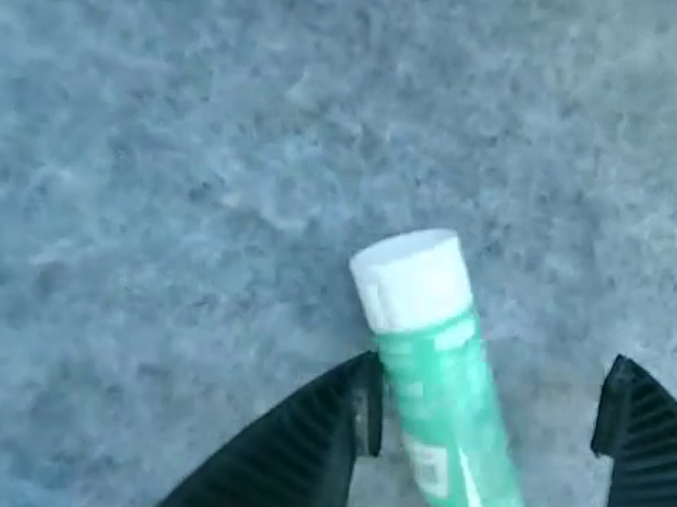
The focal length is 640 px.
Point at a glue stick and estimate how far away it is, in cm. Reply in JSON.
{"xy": [413, 284], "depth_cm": 11.0}
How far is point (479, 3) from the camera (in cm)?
11.2
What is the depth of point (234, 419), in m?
0.131
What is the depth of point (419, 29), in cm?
11.3
